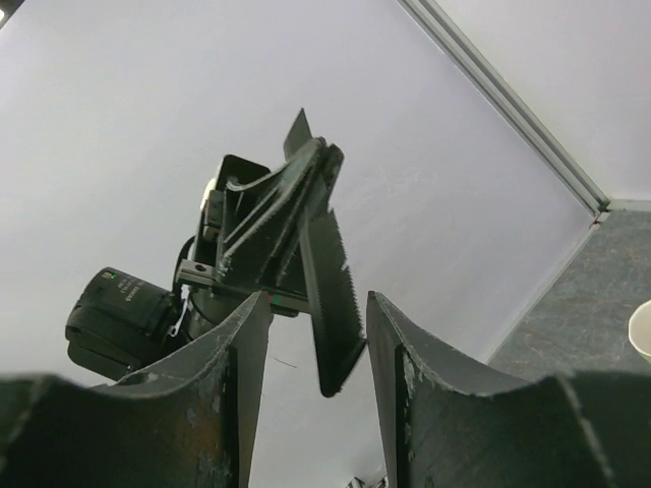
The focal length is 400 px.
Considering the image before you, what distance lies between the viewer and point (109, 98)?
59.6 centimetres

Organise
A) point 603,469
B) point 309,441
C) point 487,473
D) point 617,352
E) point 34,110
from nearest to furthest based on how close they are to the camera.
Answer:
point 603,469
point 487,473
point 617,352
point 34,110
point 309,441

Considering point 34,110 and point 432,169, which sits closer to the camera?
point 34,110

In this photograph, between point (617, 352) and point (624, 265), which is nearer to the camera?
point (617, 352)

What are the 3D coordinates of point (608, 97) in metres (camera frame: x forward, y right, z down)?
(0.562, 0.407, -0.211)

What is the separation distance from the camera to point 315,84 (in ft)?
2.13

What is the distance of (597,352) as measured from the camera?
56.5 cm

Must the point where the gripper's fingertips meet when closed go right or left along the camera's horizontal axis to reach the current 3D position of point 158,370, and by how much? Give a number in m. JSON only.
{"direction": "left", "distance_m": 0.032}

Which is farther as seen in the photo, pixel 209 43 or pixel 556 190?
pixel 556 190

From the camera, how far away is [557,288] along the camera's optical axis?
699 millimetres

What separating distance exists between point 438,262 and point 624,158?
0.34m

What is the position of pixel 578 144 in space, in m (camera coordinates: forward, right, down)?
(0.690, 0.446, -0.176)

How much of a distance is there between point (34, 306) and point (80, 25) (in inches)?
17.03

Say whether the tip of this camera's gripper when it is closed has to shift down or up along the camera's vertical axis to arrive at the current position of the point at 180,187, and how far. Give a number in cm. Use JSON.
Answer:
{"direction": "up", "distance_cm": 11.3}

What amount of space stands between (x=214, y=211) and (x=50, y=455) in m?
0.23

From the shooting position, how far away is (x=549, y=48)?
0.56 metres

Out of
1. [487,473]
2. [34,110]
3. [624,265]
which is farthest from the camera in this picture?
[624,265]

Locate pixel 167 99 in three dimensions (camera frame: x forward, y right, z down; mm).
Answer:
(612, -242, -226)

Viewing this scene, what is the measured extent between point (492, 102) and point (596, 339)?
1.393ft

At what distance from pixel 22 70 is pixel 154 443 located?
0.72 m

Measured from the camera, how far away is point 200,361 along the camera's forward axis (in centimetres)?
8.5

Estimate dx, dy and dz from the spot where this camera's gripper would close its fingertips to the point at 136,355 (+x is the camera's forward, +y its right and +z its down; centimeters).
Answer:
(11.5, -12.3, 5.3)

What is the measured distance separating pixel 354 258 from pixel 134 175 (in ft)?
1.27

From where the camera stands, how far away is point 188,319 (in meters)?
0.27

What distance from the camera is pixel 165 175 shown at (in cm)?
62.8

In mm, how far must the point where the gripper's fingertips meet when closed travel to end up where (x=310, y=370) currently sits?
623

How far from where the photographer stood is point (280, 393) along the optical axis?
0.73 metres
